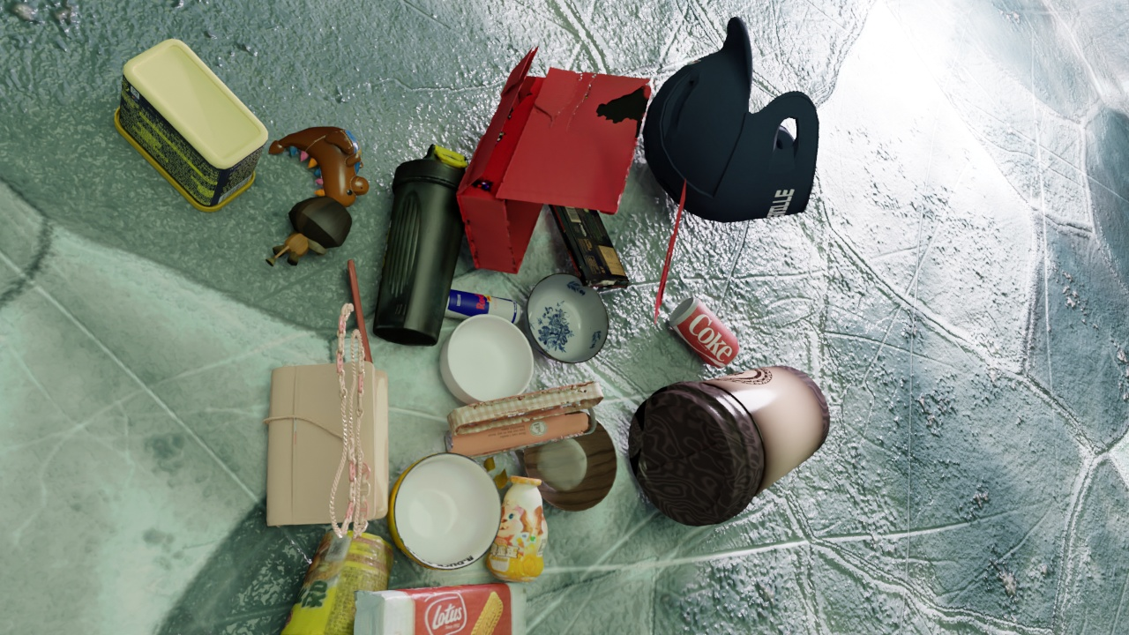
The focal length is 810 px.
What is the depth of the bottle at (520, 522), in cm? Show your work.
Opposite edges: (530, 477), (512, 582)
True size parallel to the image plane ≈ 11.5 cm
Apparent size = √((530 - 512)² + (582 - 477)²) = 107 px
Distance = focal length · true size / apparent size = 810 · 11.5 / 107 = 87.1 cm
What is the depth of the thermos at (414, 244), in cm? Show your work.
Opposite edges: (437, 145), (409, 345)
True size parallel to the image plane ≈ 22.5 cm
Apparent size = √((437 - 409)² + (345 - 145)²) = 202 px
Distance = focal length · true size / apparent size = 810 · 22.5 / 202 = 90.2 cm
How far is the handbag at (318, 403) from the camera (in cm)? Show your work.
Opposite edges: (347, 303), (346, 530)
True size parallel to the image plane ≈ 20.6 cm
Apparent size = √((347 - 346)² + (530 - 303)²) = 227 px
Distance = focal length · true size / apparent size = 810 · 20.6 / 227 = 73.5 cm
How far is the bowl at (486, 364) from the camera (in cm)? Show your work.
Opposite edges: (439, 360), (534, 360)
True size parallel to the image plane ≈ 10.8 cm
Apparent size = 534 - 439 = 95 px
Distance = focal length · true size / apparent size = 810 · 10.8 / 95 = 92.1 cm
